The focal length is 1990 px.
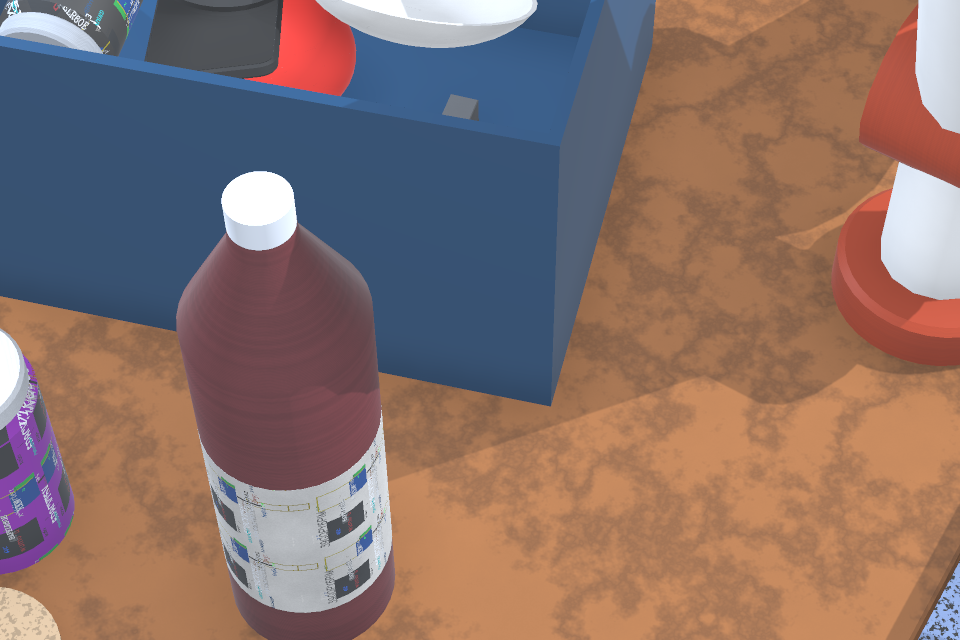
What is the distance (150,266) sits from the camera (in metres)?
1.13

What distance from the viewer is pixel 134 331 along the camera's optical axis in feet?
3.85

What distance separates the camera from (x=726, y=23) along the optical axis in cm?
132.8

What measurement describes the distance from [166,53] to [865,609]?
19.83 inches

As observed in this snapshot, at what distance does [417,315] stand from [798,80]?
0.35 metres

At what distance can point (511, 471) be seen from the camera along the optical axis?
1112 mm

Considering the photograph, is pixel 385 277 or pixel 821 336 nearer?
pixel 385 277

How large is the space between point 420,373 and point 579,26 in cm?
29.5

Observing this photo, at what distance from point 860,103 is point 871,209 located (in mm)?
126

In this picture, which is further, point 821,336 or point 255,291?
point 821,336

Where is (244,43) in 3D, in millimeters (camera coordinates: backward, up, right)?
(-1152, 160, -137)

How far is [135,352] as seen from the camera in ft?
3.82

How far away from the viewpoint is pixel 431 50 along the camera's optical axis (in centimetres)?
131.1

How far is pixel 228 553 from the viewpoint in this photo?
100.7 cm

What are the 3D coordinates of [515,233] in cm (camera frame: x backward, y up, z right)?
(-102.5, 4.5, 1.8)

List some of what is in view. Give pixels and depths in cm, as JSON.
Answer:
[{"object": "bottle", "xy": [290, 419], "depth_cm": 87.7}]

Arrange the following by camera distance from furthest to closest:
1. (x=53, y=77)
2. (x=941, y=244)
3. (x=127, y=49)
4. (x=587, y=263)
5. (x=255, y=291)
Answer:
(x=127, y=49) → (x=587, y=263) → (x=941, y=244) → (x=53, y=77) → (x=255, y=291)

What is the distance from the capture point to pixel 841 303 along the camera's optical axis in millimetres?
1168
